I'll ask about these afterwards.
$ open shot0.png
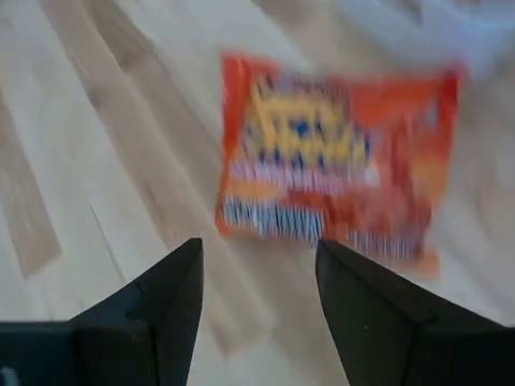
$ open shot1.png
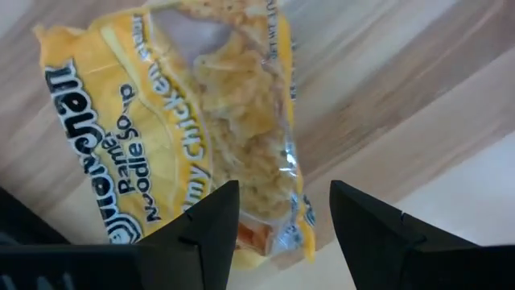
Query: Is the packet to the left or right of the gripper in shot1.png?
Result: Left.
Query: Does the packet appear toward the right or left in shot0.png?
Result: Right.
